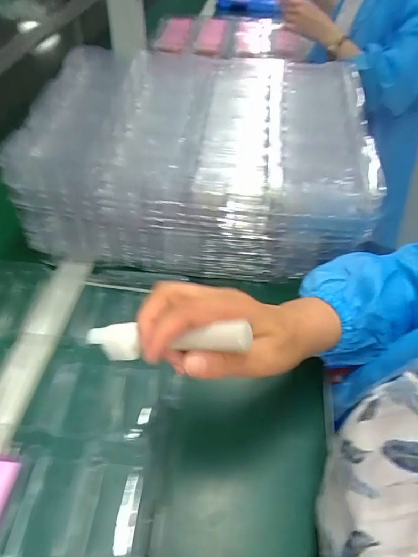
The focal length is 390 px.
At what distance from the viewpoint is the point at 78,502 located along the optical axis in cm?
32.8

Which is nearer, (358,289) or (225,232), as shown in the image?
(358,289)

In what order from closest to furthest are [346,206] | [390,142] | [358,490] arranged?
[358,490], [346,206], [390,142]

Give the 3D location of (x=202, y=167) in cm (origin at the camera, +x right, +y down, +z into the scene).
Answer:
(-0.8, -12.9, 46.0)

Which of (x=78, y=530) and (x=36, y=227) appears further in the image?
(x=36, y=227)

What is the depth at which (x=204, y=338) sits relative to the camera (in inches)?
10.81

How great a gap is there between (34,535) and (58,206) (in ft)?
1.048

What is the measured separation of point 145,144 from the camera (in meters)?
0.487

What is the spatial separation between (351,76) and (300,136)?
14.9cm

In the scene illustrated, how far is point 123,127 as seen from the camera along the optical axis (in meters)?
0.500

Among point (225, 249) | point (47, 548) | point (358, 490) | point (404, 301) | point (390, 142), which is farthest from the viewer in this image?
point (390, 142)

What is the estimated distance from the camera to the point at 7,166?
422 millimetres

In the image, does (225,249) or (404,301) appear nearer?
(404,301)

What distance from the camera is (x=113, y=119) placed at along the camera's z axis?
0.505 meters

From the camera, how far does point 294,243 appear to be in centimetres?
45.4

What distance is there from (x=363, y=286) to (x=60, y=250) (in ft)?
1.209

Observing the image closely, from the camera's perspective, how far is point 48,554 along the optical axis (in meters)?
0.301

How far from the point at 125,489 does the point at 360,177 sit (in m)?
0.392

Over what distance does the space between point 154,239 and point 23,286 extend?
18.2cm

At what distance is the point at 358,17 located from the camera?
98.1 centimetres

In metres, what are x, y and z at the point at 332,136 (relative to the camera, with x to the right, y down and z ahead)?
(0.156, -0.179, 0.506)

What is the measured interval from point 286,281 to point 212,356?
0.258 m

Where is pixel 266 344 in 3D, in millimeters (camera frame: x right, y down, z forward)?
(41, 47, 279)
